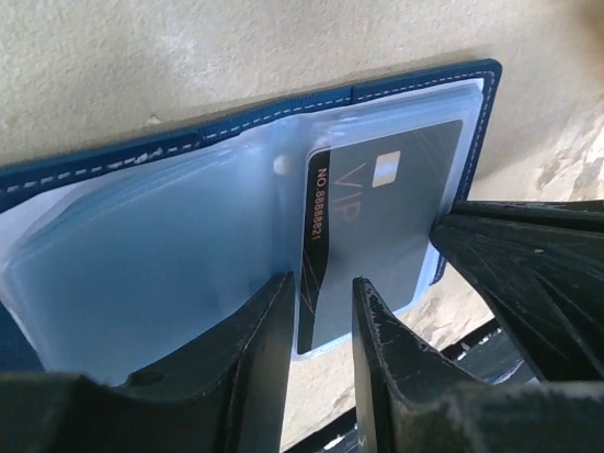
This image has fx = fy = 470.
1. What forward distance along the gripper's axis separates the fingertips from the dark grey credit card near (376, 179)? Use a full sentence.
In the gripper's forward direction, the gap from the tips to the dark grey credit card near (376, 179) measures 2.6 centimetres.
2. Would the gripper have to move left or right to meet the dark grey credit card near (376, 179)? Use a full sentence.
Relative to my fingers, the dark grey credit card near (376, 179) is on my right.
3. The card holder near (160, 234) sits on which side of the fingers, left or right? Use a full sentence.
The card holder near (160, 234) is positioned to the gripper's left.
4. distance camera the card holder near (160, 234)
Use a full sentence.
From where the picture was taken, the card holder near (160, 234) is about 11.7 centimetres away.
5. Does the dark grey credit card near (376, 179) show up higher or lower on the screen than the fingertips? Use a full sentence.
In the picture, the dark grey credit card near (376, 179) appears higher than the fingertips.
